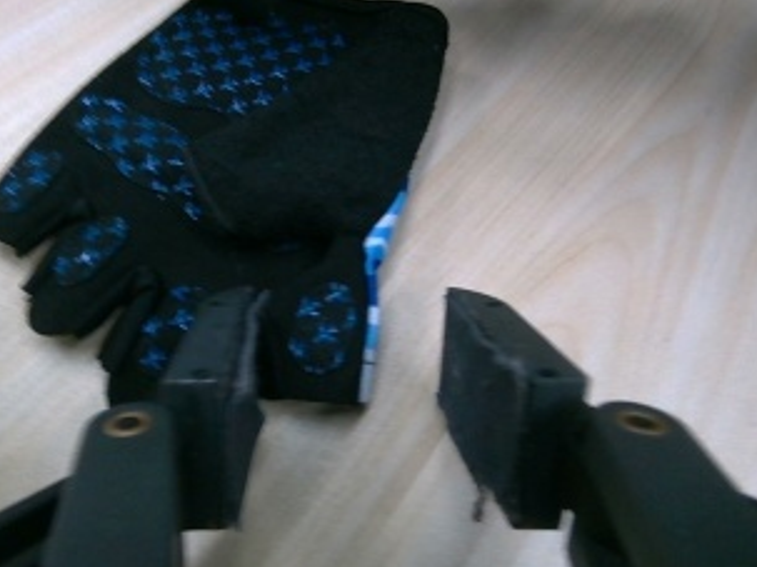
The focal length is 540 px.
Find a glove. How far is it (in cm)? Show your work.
Pixel: (208, 178)
Opposite edges: (29, 147), (369, 227)
Apparent size = sqrt((369 - 29)^2 + (227 - 147)^2) = 349 px
True size ≈ 7.9 cm
Distance = focal length * true size / apparent size = 540 * 7.9 / 349 = 12.2 cm
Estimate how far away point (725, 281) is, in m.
0.128
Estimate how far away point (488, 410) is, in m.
0.076
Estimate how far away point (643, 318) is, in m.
0.122
